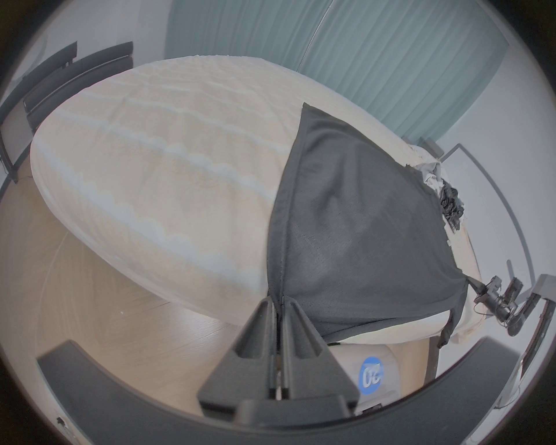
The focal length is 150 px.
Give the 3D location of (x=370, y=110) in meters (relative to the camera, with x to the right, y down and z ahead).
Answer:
(0.958, -1.154, 1.166)

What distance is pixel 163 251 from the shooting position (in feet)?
0.291

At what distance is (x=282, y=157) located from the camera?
169 mm

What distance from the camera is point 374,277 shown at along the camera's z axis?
131 millimetres

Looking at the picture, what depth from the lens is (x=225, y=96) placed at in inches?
8.33

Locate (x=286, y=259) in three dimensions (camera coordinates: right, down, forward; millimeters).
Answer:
(7, 27, 110)

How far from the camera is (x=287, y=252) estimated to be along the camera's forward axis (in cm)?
11.3

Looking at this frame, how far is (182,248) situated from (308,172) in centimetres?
14.0

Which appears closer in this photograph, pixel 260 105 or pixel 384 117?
pixel 260 105

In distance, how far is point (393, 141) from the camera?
25.70 inches

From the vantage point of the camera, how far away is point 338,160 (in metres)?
0.186

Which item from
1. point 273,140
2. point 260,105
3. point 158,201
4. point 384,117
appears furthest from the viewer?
point 384,117

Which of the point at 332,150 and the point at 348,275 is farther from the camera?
the point at 332,150

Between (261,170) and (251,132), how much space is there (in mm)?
71

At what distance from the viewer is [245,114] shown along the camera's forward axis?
196 millimetres

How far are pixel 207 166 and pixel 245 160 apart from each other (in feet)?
0.130

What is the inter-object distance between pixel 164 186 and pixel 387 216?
0.821 feet

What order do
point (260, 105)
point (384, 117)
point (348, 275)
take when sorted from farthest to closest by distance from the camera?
point (384, 117)
point (260, 105)
point (348, 275)

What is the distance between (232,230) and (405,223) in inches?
9.56

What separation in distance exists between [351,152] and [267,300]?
0.235m

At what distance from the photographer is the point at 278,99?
28.1 cm

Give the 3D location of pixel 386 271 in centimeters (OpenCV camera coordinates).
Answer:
(12.0, 5.4, 13.9)

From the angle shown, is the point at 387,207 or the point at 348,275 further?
the point at 387,207
